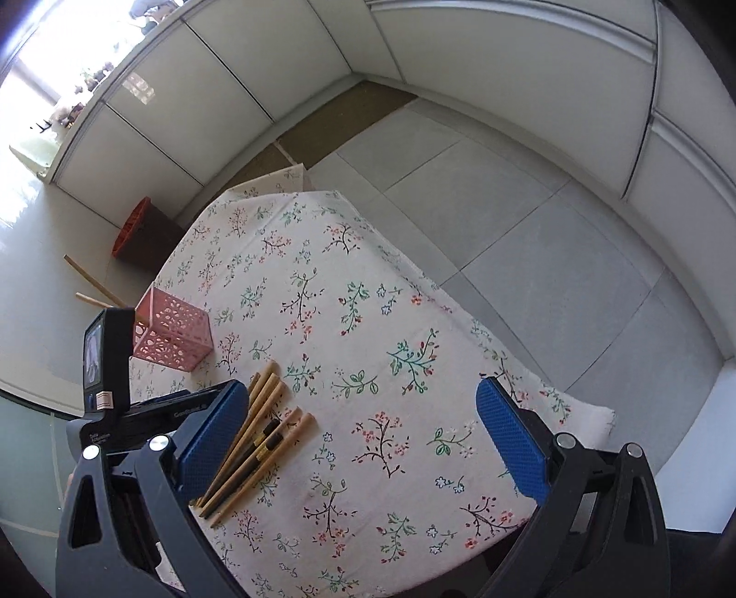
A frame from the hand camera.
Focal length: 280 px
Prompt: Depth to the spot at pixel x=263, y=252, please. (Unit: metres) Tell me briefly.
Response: The spot at pixel x=263, y=252 sits 0.364 m from the camera.

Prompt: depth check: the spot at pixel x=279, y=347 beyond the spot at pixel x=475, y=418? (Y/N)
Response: Y

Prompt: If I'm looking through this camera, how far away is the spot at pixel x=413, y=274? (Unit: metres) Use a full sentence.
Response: The camera's distance to the spot at pixel x=413, y=274 comes out to 0.290 m.

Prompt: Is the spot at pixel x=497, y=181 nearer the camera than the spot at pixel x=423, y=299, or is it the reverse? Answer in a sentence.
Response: Of the spot at pixel x=497, y=181 and the spot at pixel x=423, y=299, the lower depth value goes to the spot at pixel x=423, y=299.

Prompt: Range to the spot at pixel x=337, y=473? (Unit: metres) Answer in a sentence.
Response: Measured from the camera, the spot at pixel x=337, y=473 is 0.219 m away.

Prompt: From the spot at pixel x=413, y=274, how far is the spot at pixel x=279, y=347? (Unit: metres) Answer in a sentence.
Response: The Euclidean distance from the spot at pixel x=413, y=274 to the spot at pixel x=279, y=347 measures 0.161 m.

